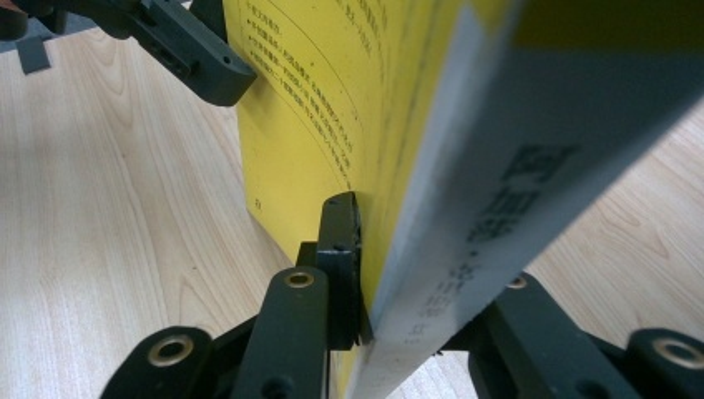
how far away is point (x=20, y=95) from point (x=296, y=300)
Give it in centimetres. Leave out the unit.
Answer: 36.6
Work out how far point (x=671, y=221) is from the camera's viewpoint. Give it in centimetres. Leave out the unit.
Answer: 24.8
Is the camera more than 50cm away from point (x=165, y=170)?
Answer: no
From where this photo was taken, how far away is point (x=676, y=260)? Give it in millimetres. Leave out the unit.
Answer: 234
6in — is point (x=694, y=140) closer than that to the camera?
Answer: no
